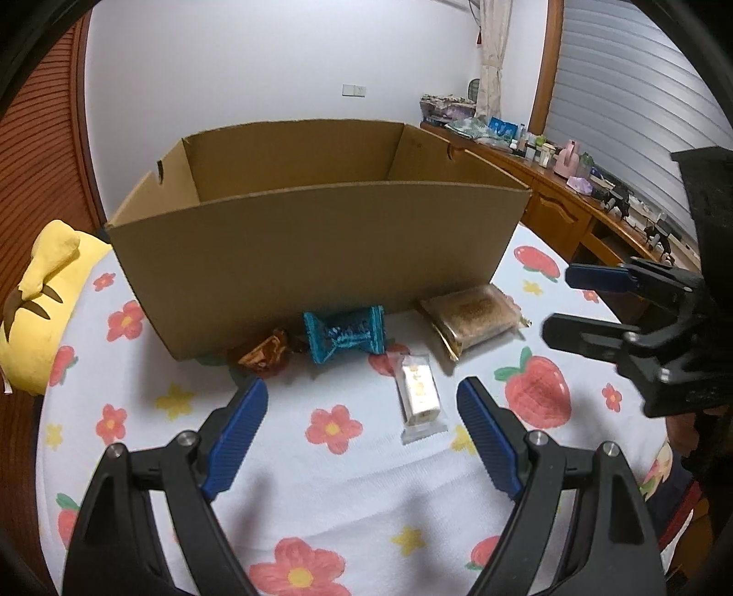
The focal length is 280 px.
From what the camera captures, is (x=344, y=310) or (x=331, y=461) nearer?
(x=331, y=461)

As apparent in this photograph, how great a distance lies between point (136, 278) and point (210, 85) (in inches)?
77.64

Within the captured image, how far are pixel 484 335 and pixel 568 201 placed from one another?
4.227 ft

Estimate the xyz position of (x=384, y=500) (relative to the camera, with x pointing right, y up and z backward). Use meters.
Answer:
(0.012, -0.118, -0.140)

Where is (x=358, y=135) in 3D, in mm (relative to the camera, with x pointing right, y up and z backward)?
(-8, 232, -337)

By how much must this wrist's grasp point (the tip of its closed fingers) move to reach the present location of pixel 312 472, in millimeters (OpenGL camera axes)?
(-31, -68, -18)

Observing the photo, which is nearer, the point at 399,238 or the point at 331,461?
the point at 331,461

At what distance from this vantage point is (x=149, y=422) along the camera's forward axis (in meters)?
0.15

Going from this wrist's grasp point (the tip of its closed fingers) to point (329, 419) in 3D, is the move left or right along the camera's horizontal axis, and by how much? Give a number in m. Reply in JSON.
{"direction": "left", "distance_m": 0.023}

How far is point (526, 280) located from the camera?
0.32m

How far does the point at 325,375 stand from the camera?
200mm

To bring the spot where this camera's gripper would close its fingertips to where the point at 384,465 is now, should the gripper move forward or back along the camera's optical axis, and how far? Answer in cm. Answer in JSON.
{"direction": "forward", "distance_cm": 2.6}

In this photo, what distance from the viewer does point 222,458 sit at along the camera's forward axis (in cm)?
6.7

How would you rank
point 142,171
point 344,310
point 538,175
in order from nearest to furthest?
point 344,310
point 538,175
point 142,171

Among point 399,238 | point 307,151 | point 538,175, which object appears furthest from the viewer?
point 538,175

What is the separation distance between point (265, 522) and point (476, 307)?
23.3 centimetres

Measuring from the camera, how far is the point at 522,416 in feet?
0.61

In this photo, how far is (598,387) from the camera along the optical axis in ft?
0.68

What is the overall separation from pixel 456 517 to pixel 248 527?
12.7 centimetres

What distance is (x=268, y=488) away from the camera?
0.14m

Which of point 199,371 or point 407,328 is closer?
point 199,371

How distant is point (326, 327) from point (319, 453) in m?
0.09

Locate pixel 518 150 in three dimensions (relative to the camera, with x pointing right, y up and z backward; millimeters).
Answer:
(989, 985, -1402)

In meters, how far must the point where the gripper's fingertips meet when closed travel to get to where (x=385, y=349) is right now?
0.09

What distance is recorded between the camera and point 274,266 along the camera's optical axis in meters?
0.16

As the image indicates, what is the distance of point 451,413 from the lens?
7.33 inches

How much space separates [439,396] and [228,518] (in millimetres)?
160
